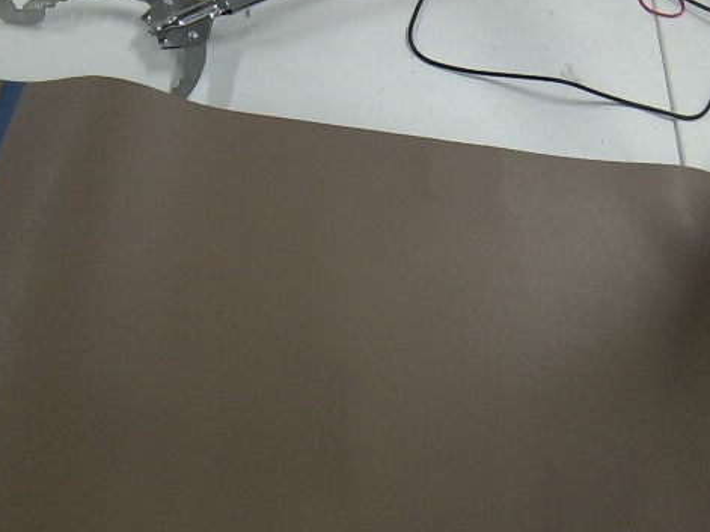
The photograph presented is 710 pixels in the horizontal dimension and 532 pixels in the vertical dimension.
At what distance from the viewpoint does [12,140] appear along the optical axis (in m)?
0.33

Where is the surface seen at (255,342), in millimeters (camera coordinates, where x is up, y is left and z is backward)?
(-32, 41, -293)

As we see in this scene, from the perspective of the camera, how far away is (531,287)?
0.32 metres

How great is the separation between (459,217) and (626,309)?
0.291 feet

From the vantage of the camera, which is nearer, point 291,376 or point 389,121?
point 291,376

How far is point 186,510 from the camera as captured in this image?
0.844ft

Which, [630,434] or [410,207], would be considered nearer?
[630,434]

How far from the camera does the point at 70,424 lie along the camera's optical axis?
10.60 inches

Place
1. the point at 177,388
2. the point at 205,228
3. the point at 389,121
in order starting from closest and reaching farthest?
the point at 177,388 < the point at 205,228 < the point at 389,121

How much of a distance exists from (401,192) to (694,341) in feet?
0.50

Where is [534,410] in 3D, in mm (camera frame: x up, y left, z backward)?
(-61, -75, -288)

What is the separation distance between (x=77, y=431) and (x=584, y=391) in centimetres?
20.5

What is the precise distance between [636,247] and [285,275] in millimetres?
170

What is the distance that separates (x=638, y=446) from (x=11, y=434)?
0.25m

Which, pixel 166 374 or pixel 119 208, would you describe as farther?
pixel 119 208

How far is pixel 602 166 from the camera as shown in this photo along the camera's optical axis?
357 millimetres

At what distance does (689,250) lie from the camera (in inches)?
13.25

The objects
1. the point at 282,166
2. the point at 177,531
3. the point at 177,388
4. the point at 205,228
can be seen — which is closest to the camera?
the point at 177,531

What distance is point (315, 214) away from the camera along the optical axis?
1.071 ft

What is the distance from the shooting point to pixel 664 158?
0.51 meters

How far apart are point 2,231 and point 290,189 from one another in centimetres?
12.3

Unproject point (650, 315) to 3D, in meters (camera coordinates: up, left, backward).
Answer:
(-0.023, -0.137, -0.316)

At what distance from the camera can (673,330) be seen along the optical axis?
0.31m
